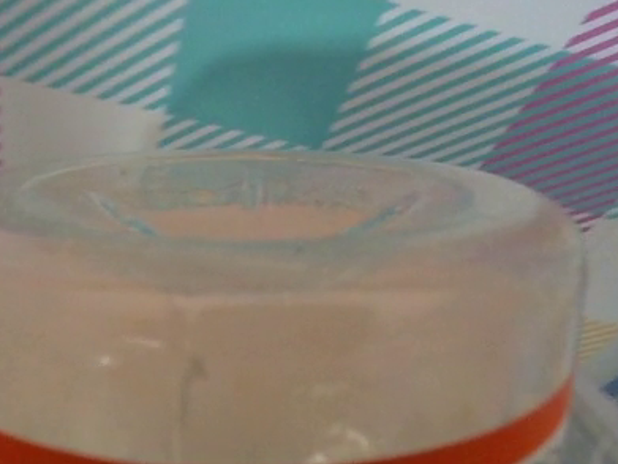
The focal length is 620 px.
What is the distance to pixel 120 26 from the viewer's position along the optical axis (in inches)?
11.39

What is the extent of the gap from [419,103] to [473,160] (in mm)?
51

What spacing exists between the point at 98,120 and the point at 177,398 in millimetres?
309

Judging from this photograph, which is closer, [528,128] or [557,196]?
[528,128]

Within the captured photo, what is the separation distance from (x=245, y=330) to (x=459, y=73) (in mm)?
297

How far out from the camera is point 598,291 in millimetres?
446

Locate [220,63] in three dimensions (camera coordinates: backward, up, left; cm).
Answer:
(-30.7, 8.3, 4.4)

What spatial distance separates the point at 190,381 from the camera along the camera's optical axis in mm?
44

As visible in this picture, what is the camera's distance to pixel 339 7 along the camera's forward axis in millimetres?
291

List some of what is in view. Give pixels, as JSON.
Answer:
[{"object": "clear plastic bottle", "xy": [234, 311]}]

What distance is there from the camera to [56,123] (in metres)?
0.326

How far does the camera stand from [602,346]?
19.36 inches

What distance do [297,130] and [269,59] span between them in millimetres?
45

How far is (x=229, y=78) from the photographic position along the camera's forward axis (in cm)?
31.3

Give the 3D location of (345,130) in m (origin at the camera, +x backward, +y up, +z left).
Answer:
(-0.340, 0.054, -0.018)

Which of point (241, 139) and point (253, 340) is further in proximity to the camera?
point (241, 139)

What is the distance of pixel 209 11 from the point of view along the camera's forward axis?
0.946 feet

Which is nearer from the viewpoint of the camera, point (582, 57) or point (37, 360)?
point (37, 360)
